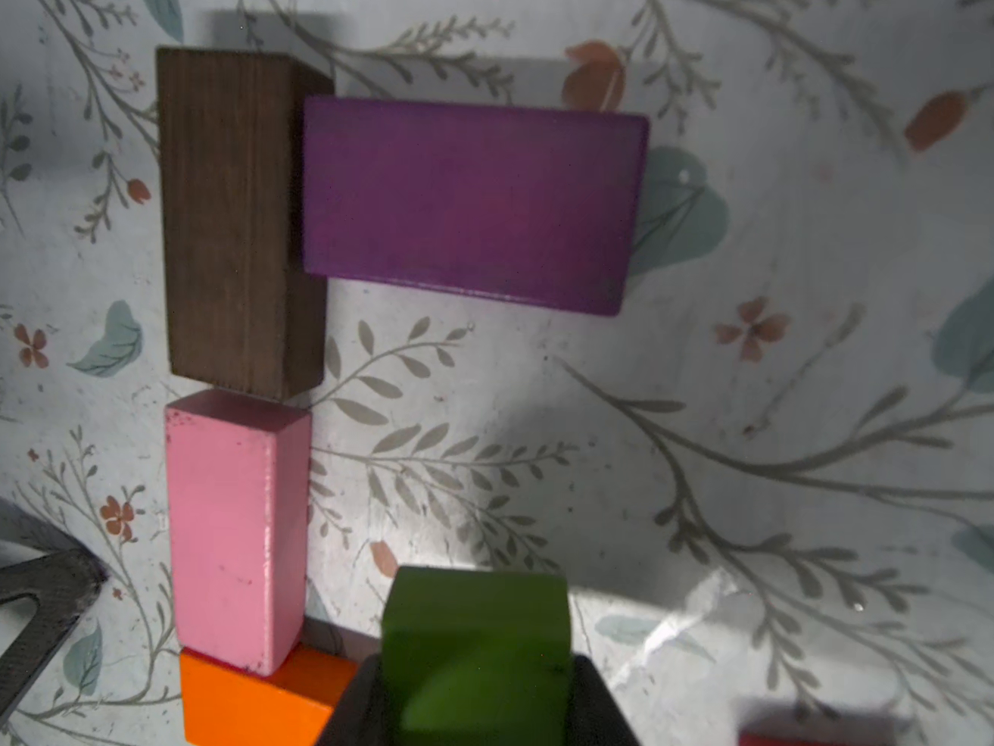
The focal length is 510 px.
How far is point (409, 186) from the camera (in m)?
0.087
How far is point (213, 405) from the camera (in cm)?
11.6
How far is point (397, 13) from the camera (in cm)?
9.5
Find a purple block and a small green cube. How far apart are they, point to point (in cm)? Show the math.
Purple block: pixel (452, 198), depth ≈ 8.6 cm
Small green cube: pixel (477, 630), depth ≈ 7.8 cm
Offset across the image ≈ 6.5 cm
Depth offset = 8.6 − 7.8 = 0.8 cm
Straight-line distance = √(offset across the image² + depth offset²) = √(6.5² + 0.8²) = 6.5 cm
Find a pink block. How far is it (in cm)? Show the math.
Location: (240, 441)
Edges: (169, 529), (306, 534)
Apparent span = √((306 − 169)² + (534 − 529)²) = 137 px
Physical span ≈ 3.1 cm
Distance = focal length × physical span / apparent span = 510 × 3.1 / 137 = 11.5 cm
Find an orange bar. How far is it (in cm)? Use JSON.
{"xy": [250, 718], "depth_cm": 13.0}
